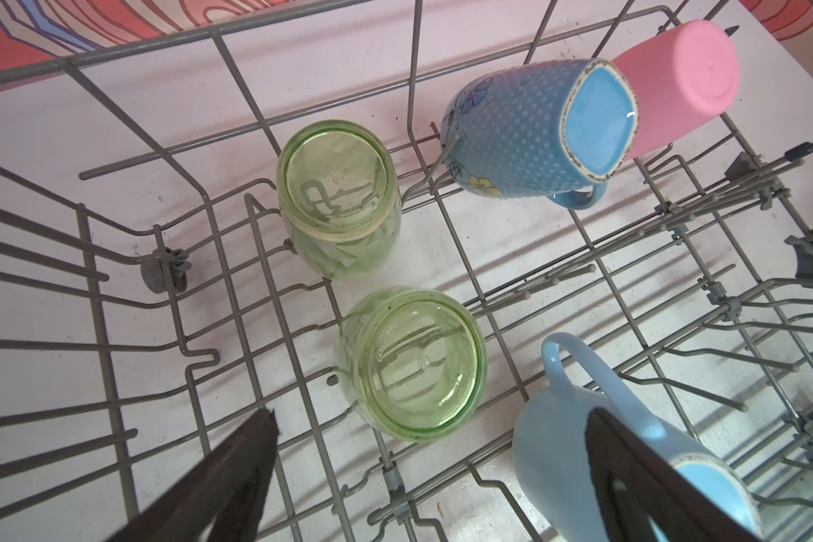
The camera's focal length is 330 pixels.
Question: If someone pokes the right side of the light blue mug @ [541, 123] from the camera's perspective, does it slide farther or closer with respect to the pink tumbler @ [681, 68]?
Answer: farther

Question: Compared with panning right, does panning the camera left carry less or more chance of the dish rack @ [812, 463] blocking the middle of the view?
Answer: less

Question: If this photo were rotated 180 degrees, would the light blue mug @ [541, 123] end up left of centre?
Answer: yes

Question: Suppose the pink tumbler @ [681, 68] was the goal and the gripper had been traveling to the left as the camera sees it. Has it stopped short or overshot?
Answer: overshot

